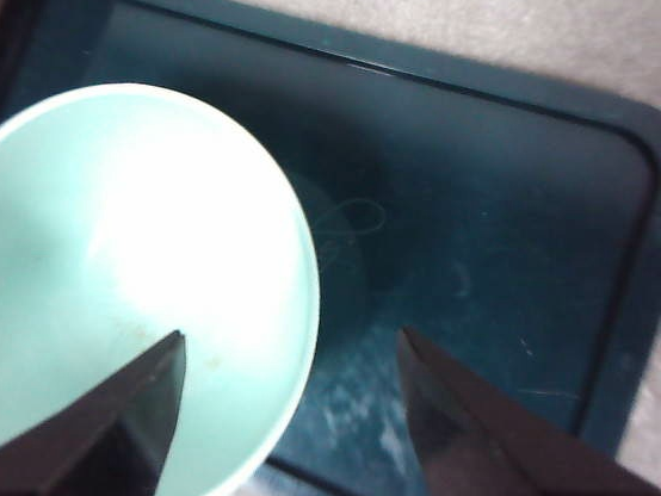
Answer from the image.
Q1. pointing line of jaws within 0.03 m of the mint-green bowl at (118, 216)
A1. no

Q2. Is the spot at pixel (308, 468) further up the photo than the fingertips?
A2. No.

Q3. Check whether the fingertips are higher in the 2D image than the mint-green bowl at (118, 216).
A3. No.

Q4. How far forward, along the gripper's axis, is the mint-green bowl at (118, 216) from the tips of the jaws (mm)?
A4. The mint-green bowl at (118, 216): 79 mm.

